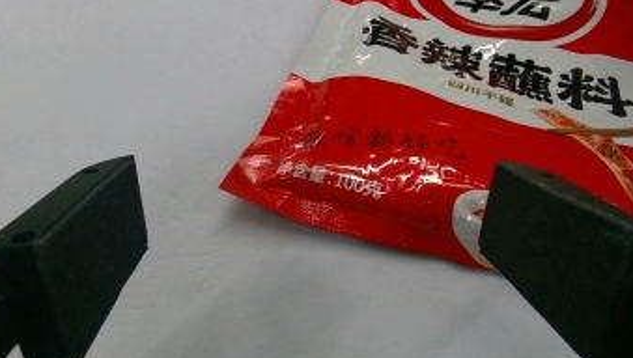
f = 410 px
Q: distance from the spot at pixel [477, 297] to the packet at [488, 105] in mm? Tell me briefly.
A: roughly 77 mm
Q: What is the distance between the camera and the spot at pixel [525, 261] in mm? Answer in a sentence.
A: It's 89 mm away.
Q: What distance separates the packet at [488, 105] from the camera in mm? Answer in a sentence.
A: The camera is 169 mm from the packet at [488, 105].
Q: Ranking the spot at pixel [432, 235] and the spot at pixel [178, 41] by distance from the camera, which comes out farther? Tell me briefly.
A: Probably the spot at pixel [178, 41].
Q: How distant is the spot at pixel [525, 261] from the spot at pixel [178, 41] in mm? Tell me briefly.
A: Around 182 mm.
Q: what is distance of the spot at pixel [79, 293] to the camera
Give it in mm. Tell me briefly.
A: 70 mm.
Q: How far is the spot at pixel [98, 69] from the spot at pixel [79, 293] in mm? Tell me briefly.
A: Roughly 156 mm.
